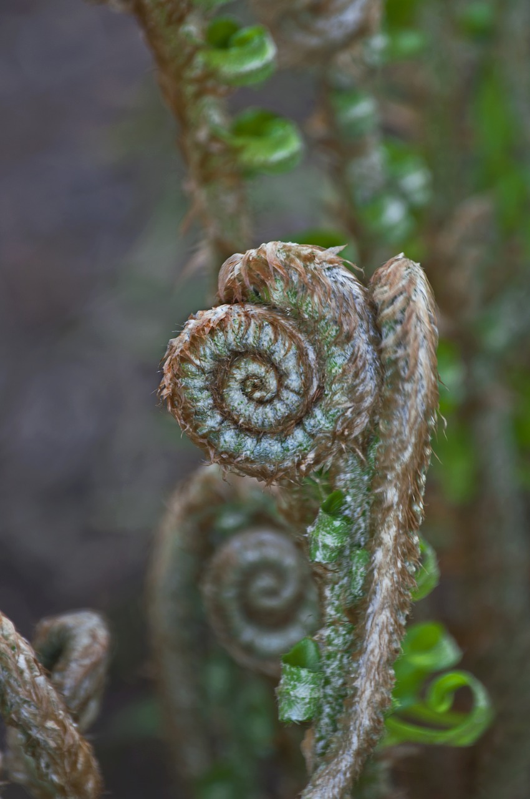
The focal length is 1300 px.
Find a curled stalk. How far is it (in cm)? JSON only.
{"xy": [239, 612], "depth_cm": 20.2}
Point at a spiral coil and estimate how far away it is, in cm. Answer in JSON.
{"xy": [276, 364], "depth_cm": 15.4}
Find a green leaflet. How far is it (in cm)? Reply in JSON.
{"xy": [438, 695], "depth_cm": 18.9}
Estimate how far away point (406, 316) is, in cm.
15.1
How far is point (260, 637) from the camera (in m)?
0.201
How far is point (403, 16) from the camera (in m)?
0.285
